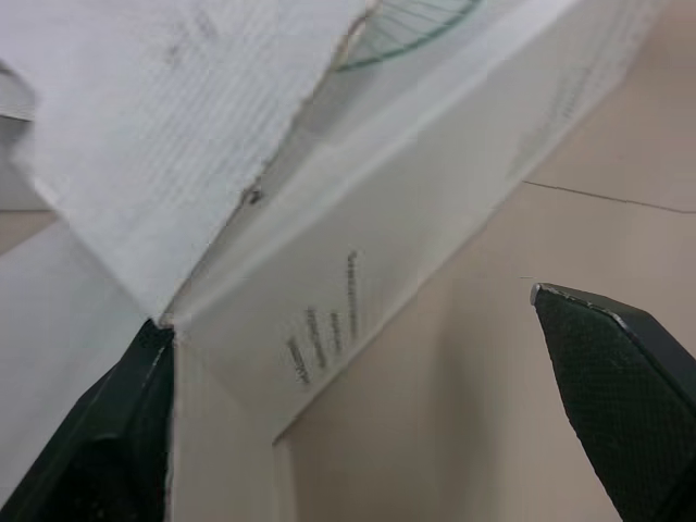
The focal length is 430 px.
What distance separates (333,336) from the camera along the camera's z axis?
0.111 metres

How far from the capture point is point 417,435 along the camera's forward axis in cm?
13.0

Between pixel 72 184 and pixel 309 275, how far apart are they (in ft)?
0.147

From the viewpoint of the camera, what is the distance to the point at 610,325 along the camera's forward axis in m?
0.072

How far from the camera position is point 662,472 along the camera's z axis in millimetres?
62

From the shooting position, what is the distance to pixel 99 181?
0.240 feet

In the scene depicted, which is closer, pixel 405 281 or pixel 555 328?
pixel 555 328

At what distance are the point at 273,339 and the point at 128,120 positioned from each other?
0.155 feet

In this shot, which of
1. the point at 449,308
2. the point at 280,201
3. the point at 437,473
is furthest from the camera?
the point at 449,308

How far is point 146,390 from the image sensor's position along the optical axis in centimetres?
6.1

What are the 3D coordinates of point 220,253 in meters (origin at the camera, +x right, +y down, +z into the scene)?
(-0.020, -0.002, 0.064)

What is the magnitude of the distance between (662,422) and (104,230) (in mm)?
93

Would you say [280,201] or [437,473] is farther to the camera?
[437,473]

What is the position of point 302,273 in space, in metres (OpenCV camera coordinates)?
(-0.008, 0.001, 0.076)

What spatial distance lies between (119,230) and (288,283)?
0.098 ft

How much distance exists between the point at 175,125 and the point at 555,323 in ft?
0.275

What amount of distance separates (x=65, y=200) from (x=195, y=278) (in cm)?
3.2

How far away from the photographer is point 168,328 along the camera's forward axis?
6.8 centimetres

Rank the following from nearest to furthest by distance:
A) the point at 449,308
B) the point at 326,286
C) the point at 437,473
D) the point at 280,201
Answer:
the point at 280,201 < the point at 326,286 < the point at 437,473 < the point at 449,308

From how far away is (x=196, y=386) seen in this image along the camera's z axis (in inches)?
2.85

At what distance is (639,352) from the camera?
0.066 meters

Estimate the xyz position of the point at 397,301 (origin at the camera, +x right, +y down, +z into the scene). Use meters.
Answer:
(0.017, 0.013, 0.148)
